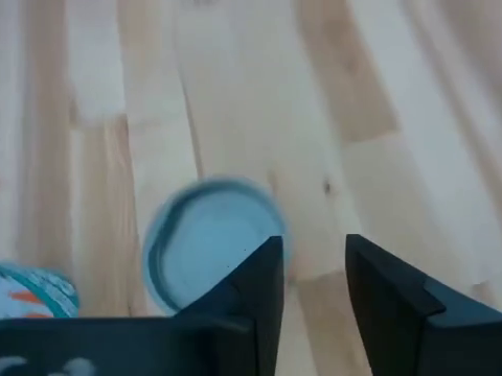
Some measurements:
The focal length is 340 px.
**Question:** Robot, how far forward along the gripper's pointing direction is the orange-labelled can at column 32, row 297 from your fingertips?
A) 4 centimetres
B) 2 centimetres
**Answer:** A

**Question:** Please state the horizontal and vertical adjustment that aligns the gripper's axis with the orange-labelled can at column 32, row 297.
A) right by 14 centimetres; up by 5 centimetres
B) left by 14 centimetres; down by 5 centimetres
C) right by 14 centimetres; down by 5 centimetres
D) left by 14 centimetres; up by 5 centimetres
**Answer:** B

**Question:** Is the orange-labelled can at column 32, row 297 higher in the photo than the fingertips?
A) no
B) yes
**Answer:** A

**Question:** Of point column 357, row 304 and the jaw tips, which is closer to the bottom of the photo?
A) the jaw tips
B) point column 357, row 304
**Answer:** B

